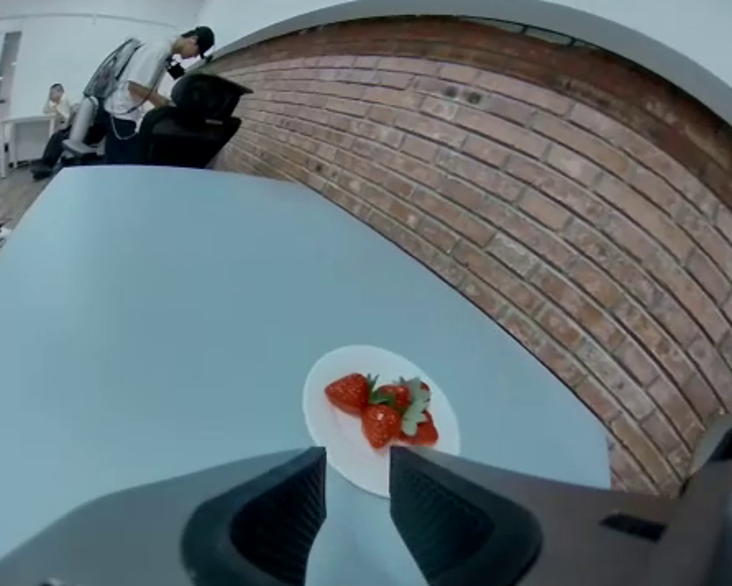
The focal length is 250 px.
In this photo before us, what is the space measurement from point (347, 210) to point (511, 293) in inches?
21.82

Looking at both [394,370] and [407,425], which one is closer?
[407,425]

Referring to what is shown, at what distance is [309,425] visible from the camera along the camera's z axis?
0.505 feet

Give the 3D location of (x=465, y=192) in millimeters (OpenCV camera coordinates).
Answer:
(237, -246, 571)

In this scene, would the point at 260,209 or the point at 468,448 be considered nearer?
the point at 468,448

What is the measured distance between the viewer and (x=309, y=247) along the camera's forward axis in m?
0.442

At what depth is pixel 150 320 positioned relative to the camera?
17.8 centimetres

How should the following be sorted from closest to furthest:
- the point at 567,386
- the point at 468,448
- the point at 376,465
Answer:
the point at 376,465 < the point at 468,448 < the point at 567,386

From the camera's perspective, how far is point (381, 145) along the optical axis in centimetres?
70.9

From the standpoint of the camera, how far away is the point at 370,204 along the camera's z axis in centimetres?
75.2

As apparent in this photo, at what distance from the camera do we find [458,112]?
55.4cm

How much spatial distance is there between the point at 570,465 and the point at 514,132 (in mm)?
652

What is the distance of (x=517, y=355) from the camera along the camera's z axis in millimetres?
449

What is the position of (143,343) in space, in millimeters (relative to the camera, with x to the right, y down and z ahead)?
(-180, 35, 157)

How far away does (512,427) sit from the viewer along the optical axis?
10.10 inches

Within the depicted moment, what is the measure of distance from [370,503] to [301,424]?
0.076m

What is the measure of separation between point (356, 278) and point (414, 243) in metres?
0.315

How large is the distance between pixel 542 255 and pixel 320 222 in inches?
19.87

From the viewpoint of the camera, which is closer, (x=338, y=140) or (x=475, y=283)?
(x=475, y=283)

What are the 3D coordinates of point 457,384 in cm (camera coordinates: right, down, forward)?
(11.4, 11.2, 28.3)

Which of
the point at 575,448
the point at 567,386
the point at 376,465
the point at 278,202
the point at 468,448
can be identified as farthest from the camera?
the point at 278,202

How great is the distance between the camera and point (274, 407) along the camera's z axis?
167 mm

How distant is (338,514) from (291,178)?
112.2cm
